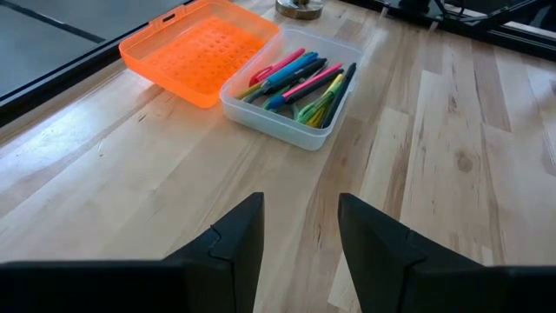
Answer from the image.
How much distance lies between the spot at pixel [221, 158] and the spot at pixel [98, 40], point to point?
Options: 214.1 centimeters | 947.0 centimeters | 450.3 centimeters
214.1 centimeters
Work out how far the spot at pixel [465, 16] is from the camera's viewpoint.
Options: 285.7 centimeters | 60.5 centimeters | 131.5 centimeters | 620.7 centimeters
60.5 centimeters
camera to the spot at pixel [290, 77] distance pls
Options: 19.9 centimeters | 5.4 centimeters | 38.2 centimeters | 10.4 centimeters
38.2 centimeters
Work out how far the spot at pixel [374, 49] is from the spot at pixel [465, 16].
Options: 67.3 centimeters | 27.7 centimeters | 43.1 centimeters | 104.9 centimeters
27.7 centimeters
Which is further into the scene, the spot at pixel [215, 248] or the spot at pixel [98, 40]?
Options: the spot at pixel [98, 40] | the spot at pixel [215, 248]
the spot at pixel [98, 40]
How far is the spot at pixel [215, 248] from the spot at pixel [294, 61]?
Options: 18.4 centimeters | 38.0 centimeters | 78.4 centimeters
38.0 centimeters
is the spot at pixel [374, 49] more distant from the lens than the spot at pixel [294, 61]
Options: No | Yes
Yes
